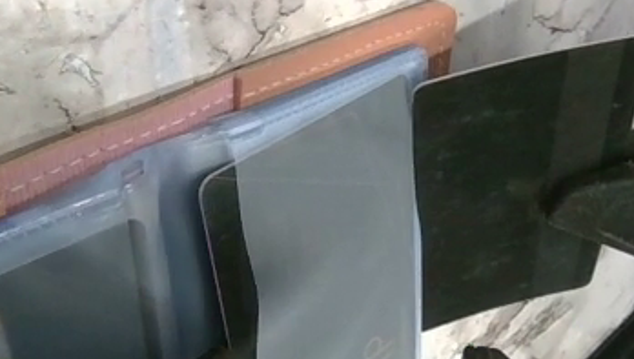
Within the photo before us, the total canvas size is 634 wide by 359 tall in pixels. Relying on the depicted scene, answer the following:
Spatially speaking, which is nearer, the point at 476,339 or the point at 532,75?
the point at 532,75

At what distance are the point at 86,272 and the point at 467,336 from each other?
160 millimetres

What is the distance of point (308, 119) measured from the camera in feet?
0.47

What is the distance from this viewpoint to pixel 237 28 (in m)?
0.13

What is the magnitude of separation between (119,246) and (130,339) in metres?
0.02

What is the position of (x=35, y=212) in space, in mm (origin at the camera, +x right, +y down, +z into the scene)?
(-39, 5, 114)

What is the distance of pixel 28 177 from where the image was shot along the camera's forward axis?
113 millimetres

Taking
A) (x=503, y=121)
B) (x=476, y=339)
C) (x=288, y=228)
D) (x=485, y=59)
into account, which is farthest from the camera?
(x=476, y=339)

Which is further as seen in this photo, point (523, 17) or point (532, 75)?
point (523, 17)

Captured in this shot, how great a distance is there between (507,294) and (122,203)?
0.12m

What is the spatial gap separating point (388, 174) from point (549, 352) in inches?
7.67

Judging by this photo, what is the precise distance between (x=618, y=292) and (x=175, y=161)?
0.30 meters

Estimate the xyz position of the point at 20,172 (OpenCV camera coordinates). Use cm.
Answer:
(-4.0, -0.1, 11.2)

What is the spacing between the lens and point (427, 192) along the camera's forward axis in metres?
0.18

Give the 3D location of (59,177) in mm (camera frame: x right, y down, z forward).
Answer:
(-36, 0, 116)

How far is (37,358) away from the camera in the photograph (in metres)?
0.12

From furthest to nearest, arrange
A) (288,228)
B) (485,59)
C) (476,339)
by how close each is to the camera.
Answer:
(476,339) > (485,59) > (288,228)

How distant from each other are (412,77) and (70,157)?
74 millimetres

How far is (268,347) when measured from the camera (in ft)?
0.52

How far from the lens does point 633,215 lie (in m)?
0.19

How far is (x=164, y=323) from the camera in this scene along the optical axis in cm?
13.9

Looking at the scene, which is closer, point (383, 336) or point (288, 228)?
point (288, 228)

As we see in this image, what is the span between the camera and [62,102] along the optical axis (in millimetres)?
115
